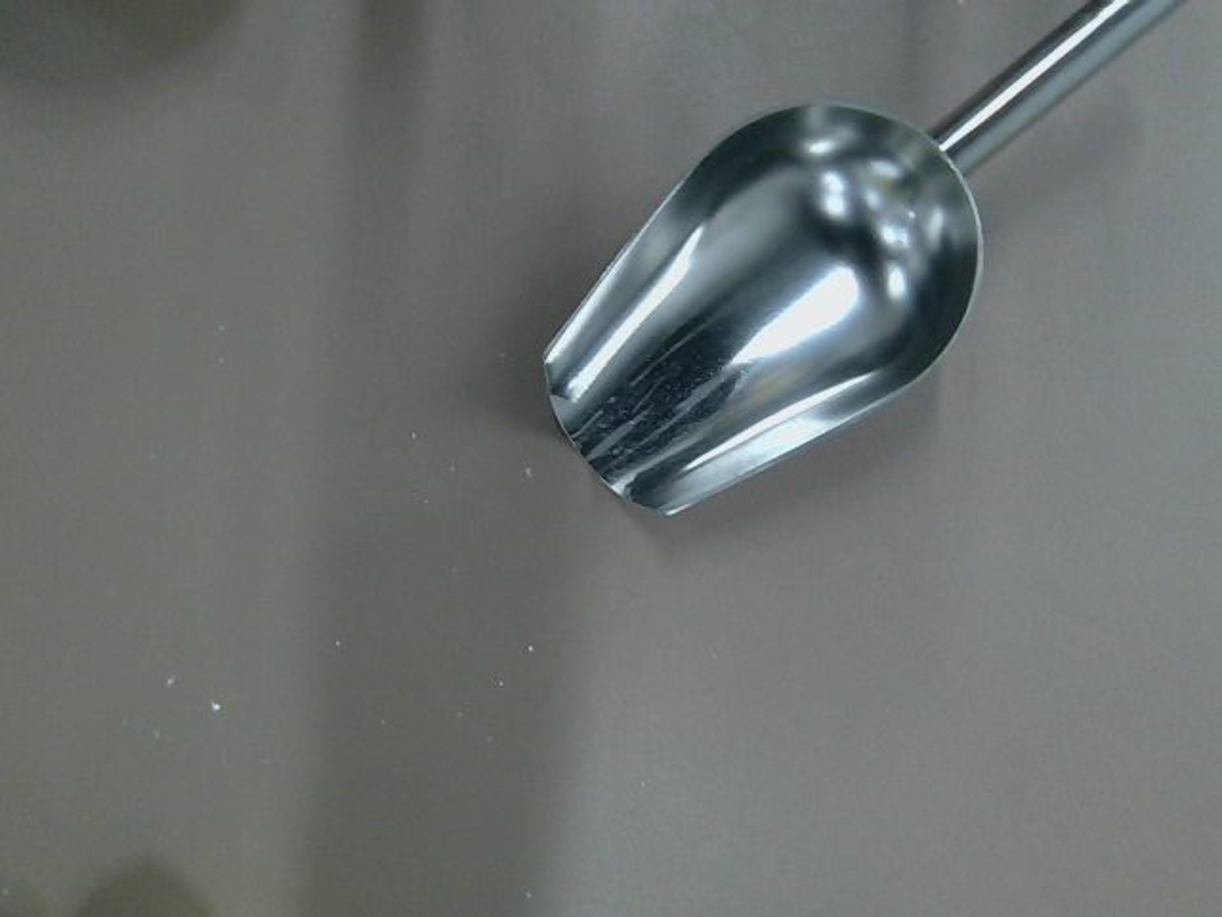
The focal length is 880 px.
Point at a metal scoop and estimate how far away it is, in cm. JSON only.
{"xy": [804, 272], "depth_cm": 28.7}
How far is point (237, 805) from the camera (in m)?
0.320
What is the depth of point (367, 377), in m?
0.322
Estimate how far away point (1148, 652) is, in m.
0.297
